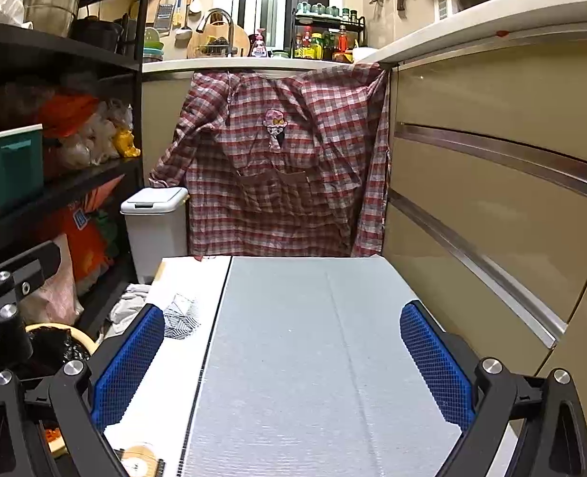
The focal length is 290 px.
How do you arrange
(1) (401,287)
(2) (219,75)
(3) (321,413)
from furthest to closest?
1. (2) (219,75)
2. (1) (401,287)
3. (3) (321,413)

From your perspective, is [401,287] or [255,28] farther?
[255,28]

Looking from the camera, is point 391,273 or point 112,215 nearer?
point 391,273

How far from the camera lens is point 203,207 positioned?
3.494 ft

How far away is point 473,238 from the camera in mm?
403

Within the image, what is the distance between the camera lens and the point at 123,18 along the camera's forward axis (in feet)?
2.453

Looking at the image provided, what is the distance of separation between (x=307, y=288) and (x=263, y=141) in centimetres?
64.5

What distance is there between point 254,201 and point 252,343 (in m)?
0.739

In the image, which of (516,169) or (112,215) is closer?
(516,169)

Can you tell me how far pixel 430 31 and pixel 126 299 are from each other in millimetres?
1132

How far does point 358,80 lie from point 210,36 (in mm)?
889

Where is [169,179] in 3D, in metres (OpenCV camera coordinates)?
(-0.461, -0.219, 1.005)

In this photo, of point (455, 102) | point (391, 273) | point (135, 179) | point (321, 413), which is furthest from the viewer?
point (135, 179)

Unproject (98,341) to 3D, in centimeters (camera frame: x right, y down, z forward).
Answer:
(-55.4, 30.2, 66.4)

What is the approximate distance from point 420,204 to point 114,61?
0.948 metres

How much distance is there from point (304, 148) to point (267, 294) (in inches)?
21.13

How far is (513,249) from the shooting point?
0.312 meters

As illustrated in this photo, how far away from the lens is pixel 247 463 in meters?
0.226

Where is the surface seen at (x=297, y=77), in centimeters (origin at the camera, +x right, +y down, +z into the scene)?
(1.7, -52.1, 84.4)

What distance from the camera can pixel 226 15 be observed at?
1.141 meters

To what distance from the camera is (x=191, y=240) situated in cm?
107.3

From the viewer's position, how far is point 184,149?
3.167 feet

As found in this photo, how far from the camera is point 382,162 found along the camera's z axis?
2.425 ft
